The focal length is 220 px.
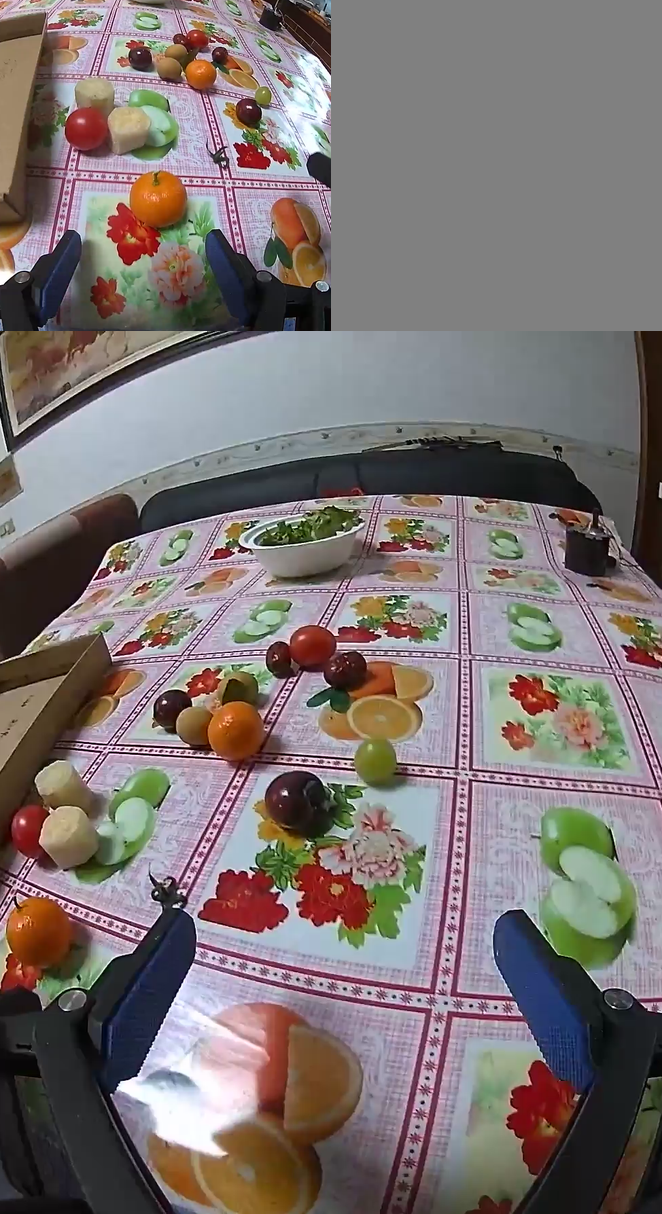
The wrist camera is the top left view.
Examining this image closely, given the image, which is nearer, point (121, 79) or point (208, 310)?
point (208, 310)

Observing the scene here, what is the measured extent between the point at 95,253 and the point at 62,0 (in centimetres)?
49.8

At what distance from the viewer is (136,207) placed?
127 mm

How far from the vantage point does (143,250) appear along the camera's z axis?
12.8cm

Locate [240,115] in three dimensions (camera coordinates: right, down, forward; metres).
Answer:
(0.079, -0.052, 0.215)

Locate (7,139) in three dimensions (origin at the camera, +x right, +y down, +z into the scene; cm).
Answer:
(-13.0, -2.3, 14.5)

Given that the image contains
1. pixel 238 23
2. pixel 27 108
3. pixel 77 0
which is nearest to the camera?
pixel 27 108

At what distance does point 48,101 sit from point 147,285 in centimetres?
18.2

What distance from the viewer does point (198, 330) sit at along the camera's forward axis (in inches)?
4.12

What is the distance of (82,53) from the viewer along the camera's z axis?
0.235m

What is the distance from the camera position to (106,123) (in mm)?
152

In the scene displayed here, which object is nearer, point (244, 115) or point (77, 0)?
point (244, 115)

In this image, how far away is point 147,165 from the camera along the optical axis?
16.7cm

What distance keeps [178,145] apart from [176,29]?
0.252m

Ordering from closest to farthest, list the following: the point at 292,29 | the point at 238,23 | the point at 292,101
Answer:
the point at 292,101 < the point at 238,23 < the point at 292,29

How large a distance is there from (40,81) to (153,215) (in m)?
0.189

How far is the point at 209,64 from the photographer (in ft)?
0.710

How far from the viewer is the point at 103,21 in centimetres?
29.5

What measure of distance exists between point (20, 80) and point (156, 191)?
19.5 centimetres

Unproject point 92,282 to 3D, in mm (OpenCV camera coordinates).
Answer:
(-41, 68, 108)

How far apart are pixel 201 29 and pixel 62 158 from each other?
0.345 meters

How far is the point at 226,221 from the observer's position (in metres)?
0.153

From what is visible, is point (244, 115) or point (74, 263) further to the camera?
point (244, 115)
